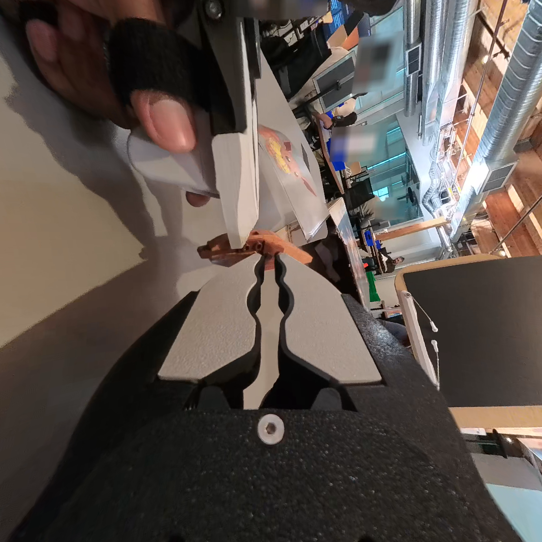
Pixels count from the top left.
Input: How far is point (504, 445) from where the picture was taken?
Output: Roughly 4.370 meters.
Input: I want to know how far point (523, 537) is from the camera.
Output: Roughly 4.353 meters.
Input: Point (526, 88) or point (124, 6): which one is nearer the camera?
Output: Point (124, 6).
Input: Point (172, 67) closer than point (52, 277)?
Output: Yes.
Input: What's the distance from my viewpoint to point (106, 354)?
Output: Roughly 0.119 meters.
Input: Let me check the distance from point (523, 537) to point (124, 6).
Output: Roughly 8.313 meters.
